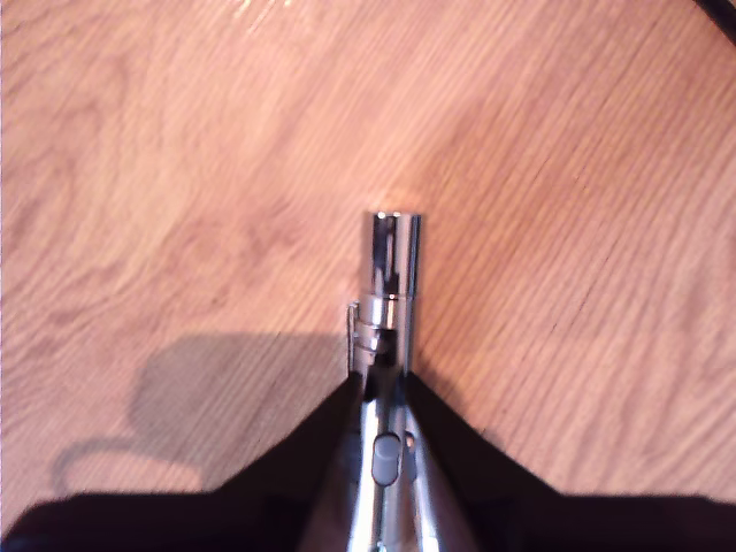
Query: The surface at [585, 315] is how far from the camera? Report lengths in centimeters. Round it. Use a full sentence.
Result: The depth of the surface at [585, 315] is 16 centimeters.
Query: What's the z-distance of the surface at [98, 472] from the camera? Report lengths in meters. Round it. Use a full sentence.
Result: The camera is separated from the surface at [98, 472] by 0.14 meters.
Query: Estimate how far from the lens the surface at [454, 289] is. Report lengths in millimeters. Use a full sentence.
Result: Looking through the camera, the surface at [454, 289] is about 151 millimeters away.
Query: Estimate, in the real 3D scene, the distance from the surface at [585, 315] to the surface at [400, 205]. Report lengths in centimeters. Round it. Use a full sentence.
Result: A straight line from the surface at [585, 315] to the surface at [400, 205] would be 7 centimeters long.
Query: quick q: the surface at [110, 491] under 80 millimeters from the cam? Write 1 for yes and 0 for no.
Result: 0
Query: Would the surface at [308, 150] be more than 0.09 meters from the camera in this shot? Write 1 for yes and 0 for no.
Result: 1
